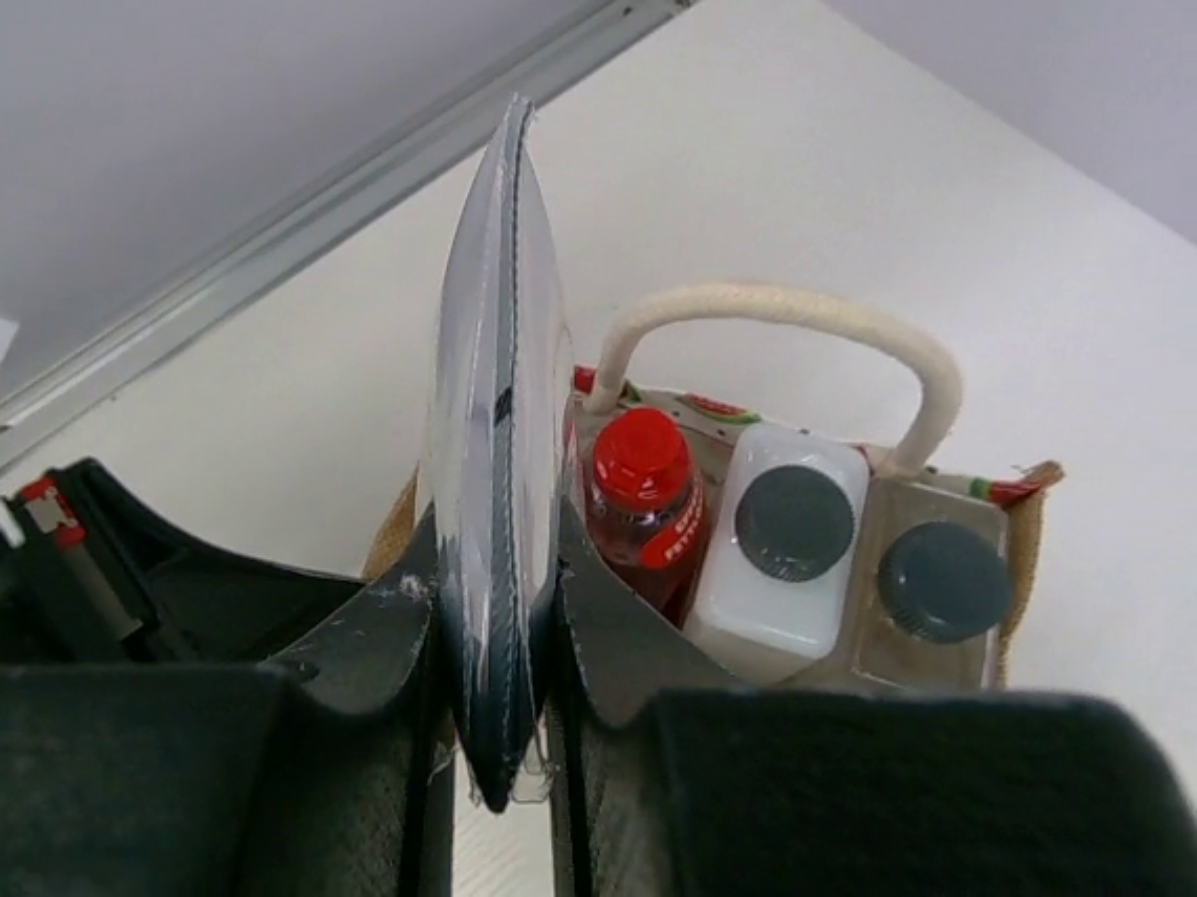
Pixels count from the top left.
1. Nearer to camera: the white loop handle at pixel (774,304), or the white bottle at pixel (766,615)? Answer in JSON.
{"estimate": "white loop handle"}
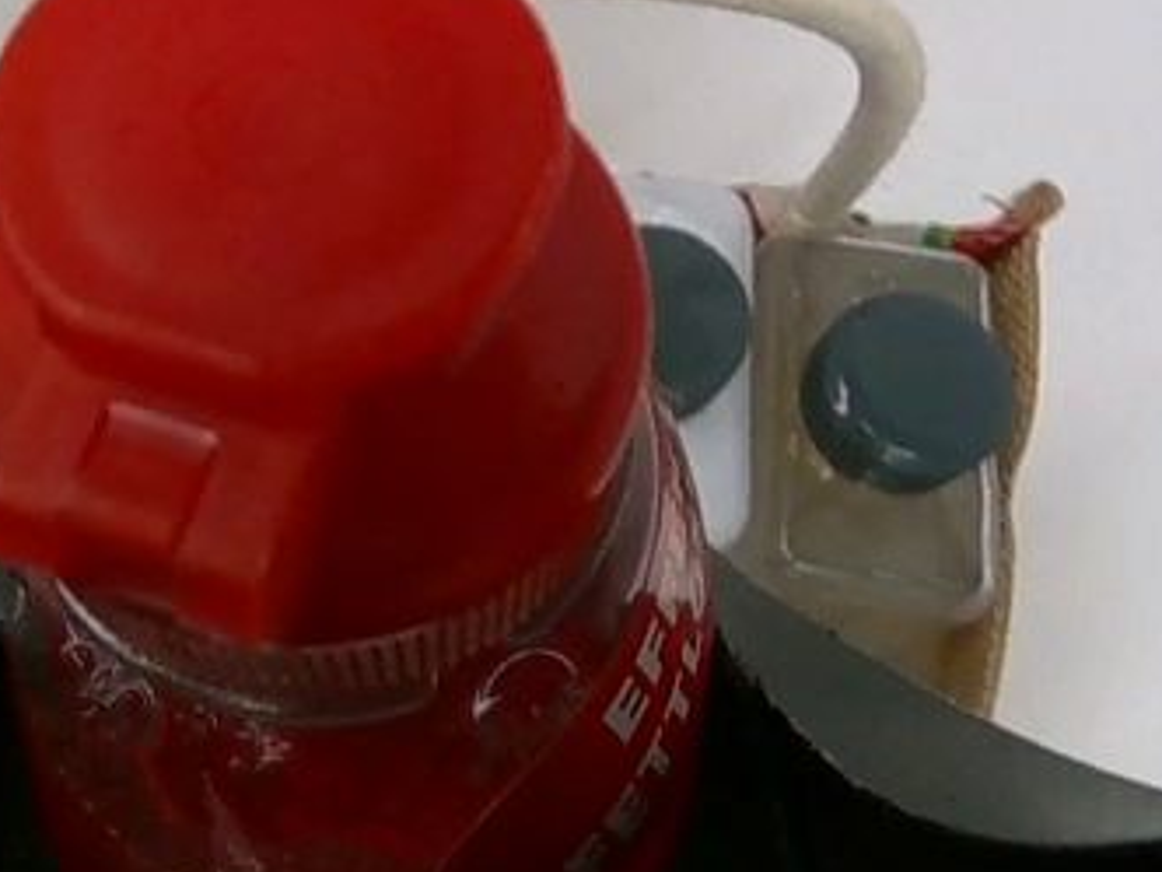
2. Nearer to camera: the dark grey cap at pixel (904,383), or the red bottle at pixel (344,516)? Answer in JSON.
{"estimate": "red bottle"}
